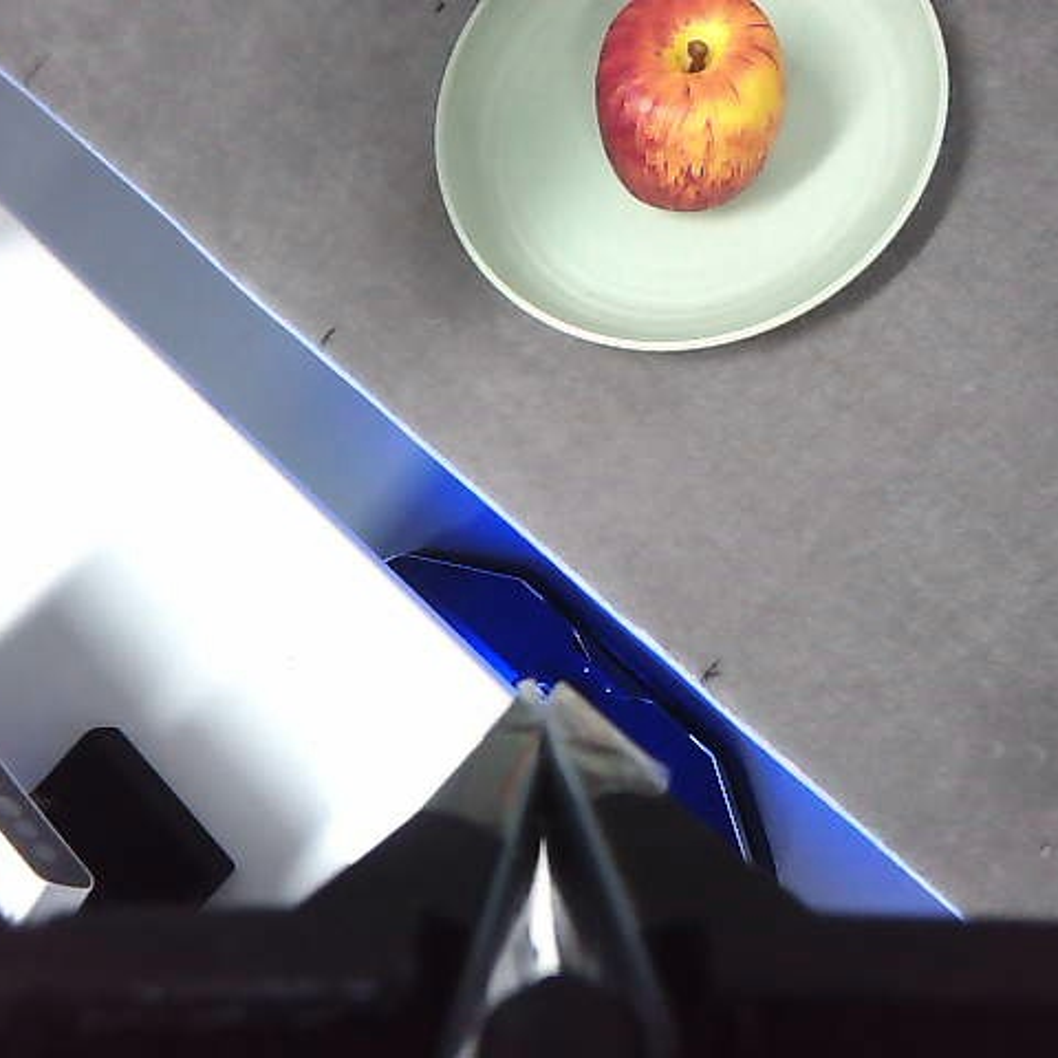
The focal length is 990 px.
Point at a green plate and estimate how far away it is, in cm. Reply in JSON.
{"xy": [549, 219], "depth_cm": 42.7}
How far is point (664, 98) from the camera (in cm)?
35.1
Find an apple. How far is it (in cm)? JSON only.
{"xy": [688, 100], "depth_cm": 34.9}
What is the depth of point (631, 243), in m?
0.414
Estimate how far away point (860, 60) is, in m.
0.402
